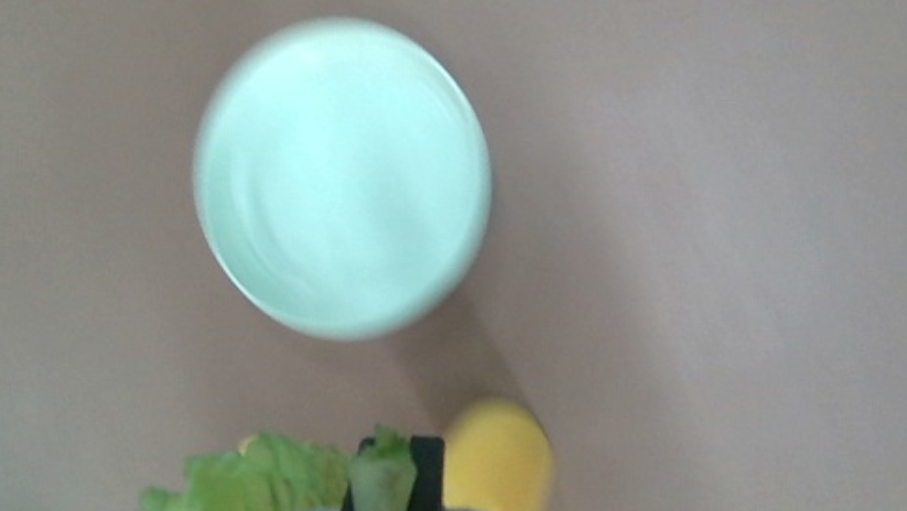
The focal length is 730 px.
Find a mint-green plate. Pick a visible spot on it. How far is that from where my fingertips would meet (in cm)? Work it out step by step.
Where the fingertips would meet: at (405, 483), depth ≈ 16.4 cm
Mint-green plate: at (342, 164), depth ≈ 48.9 cm
Forward = object depth − fingertip depth = 48.9 − 16.4 = 32.5 cm
Right of the fingertips ≈ -6.4 cm
Down from the fingertips ≈ -9.7 cm
Straight-line distance = √(forward² + right² + down²) = √(32.5² + (-6.4)² + (-9.7)²) = 34.5 cm
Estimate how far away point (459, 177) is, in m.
0.467
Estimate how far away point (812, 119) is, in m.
0.427
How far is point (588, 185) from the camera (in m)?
0.458
